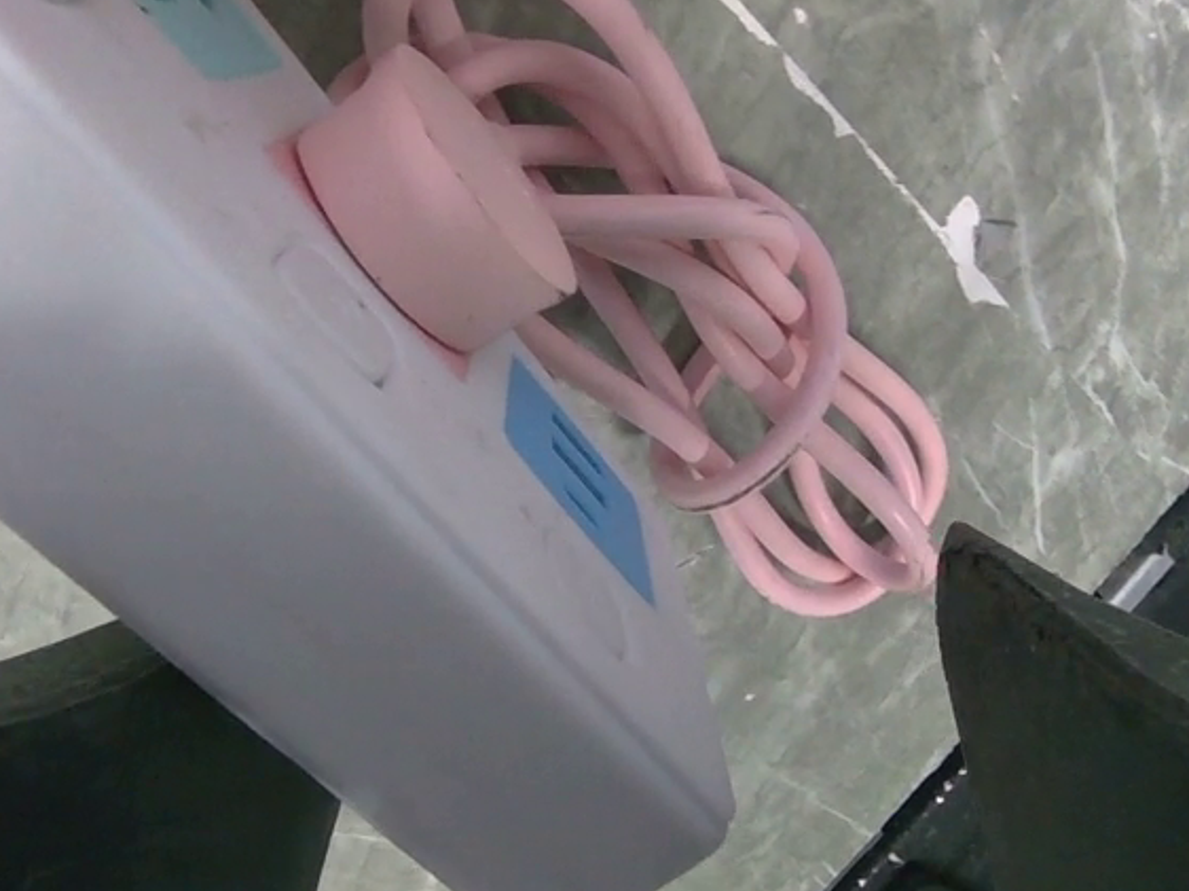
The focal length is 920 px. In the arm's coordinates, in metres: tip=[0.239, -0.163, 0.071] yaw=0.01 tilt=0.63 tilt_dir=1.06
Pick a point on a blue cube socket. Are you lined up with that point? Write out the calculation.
Blue cube socket: at (544, 456)
Going straight down, the gripper lands at: (664, 536)
Offset right in the image ≈ -0.022 m
Offset up in the image ≈ 0.022 m
Image right, in the arm's axes = (cos(yaw), sin(yaw)) = (cos(0.01), sin(0.01)) = (1.000, 0.010)
Image up, in the arm's axes = (-sin(yaw), cos(yaw)) = (-0.010, 1.000)
Move = offset right × image right + offset up × image up = -0.022 × (1.000, 0.010) + 0.022 × (-0.010, 1.000) = (-0.022, 0.022) m
New position = tip + move = (0.239, -0.163) + (-0.022, 0.022) = (0.217, -0.141) m
Length of the move = √((-0.022)² + 0.022²) = 0.031 m
Lined up (within 0.02 m)? 0.031 ≥ 0.02, so no
